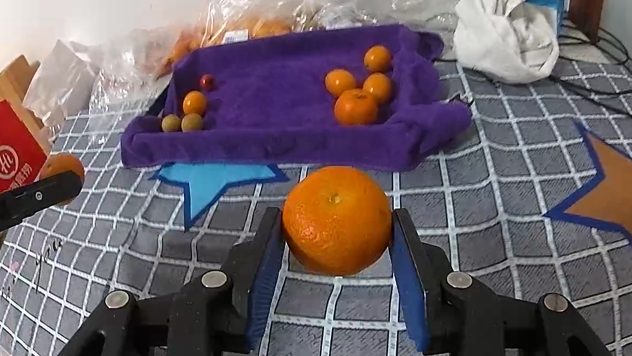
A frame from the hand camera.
Prompt: Which is farther away in this picture, the orange at pixel (x=337, y=217) or the white cloth at pixel (x=504, y=38)? Return JSON.
Response: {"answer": "white cloth"}

Prompt: width of the orange at pixel (x=337, y=217), in centimetres? Return JSON.
Response: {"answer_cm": 3.7}

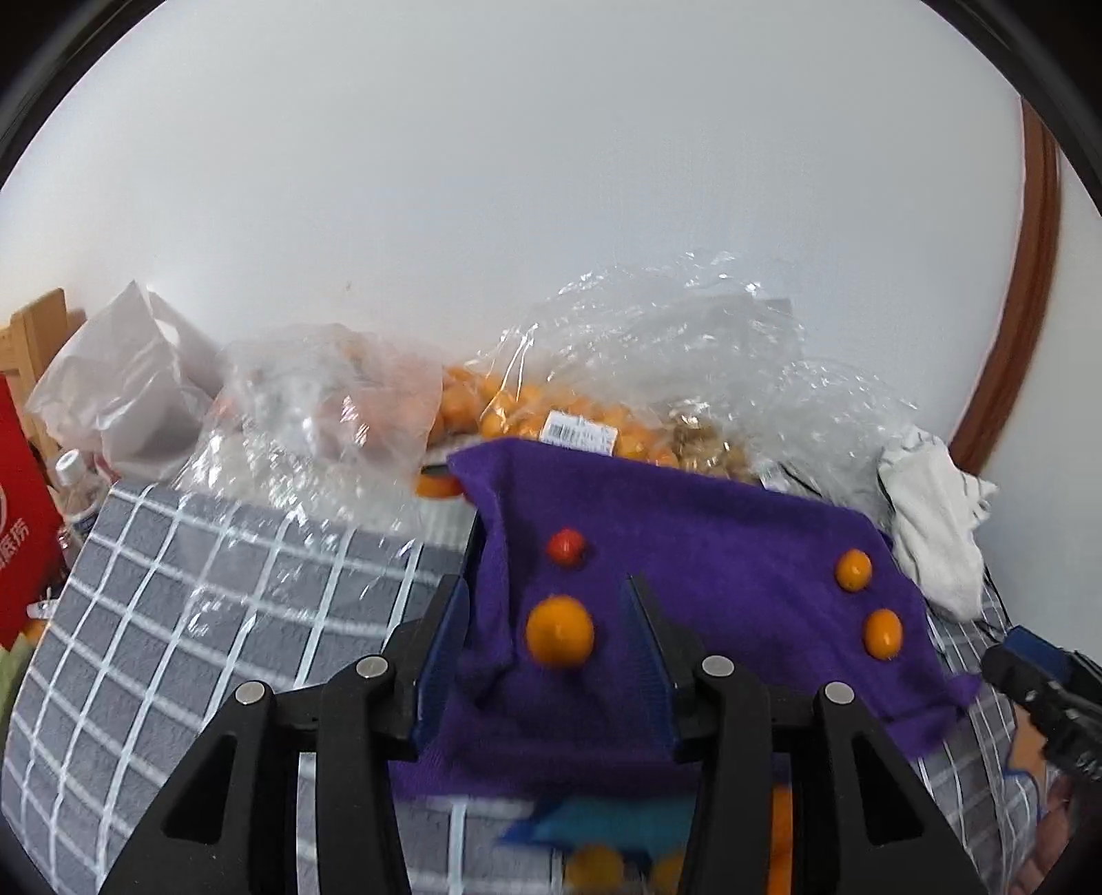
Prompt: Which is farther away in this picture, the small red fruit or the small orange at pixel (x=560, y=626)? Return JSON.
Response: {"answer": "small red fruit"}

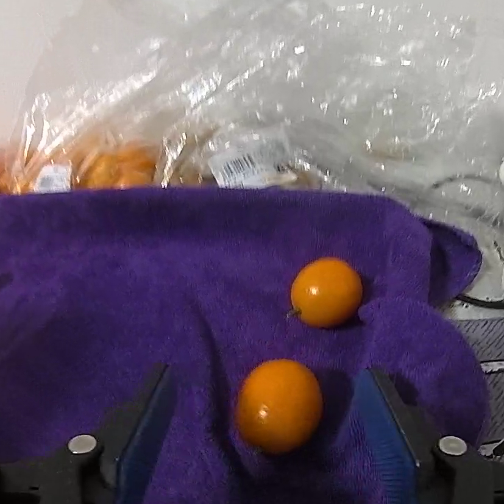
Prompt: Which is farther away in this picture, the purple towel or the small orange at pixel (x=281, y=404)? Return JSON.
Response: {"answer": "purple towel"}

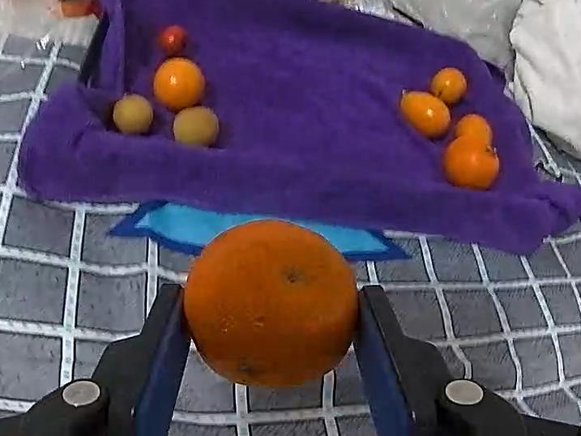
Prompt: Which is farther away in this picture, the orange at pixel (x=271, y=301) or the purple towel? Return JSON.
Response: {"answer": "purple towel"}

